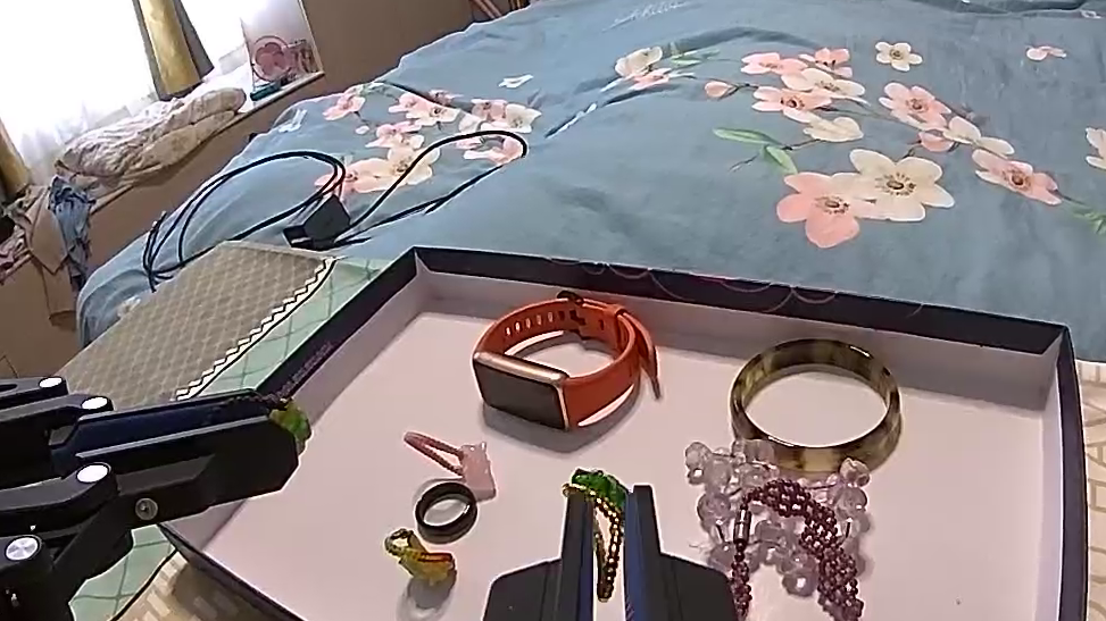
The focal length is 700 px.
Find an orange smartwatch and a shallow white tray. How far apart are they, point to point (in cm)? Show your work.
Orange smartwatch: at (513, 384), depth ≈ 25.5 cm
Shallow white tray: at (973, 543), depth ≈ 18.6 cm
Difference in the image plane ≈ 15.4 cm
Depth difference = 25.5 - 18.6 = 6.9 cm
Total distance = √(difference in the image plane² + depth difference²) = √(15.4² + 6.9²) = 16.9 cm
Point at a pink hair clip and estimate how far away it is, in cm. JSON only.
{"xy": [468, 461], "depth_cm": 24.0}
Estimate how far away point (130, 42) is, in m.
1.896
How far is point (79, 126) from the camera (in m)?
1.820
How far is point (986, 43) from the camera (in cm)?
80.6
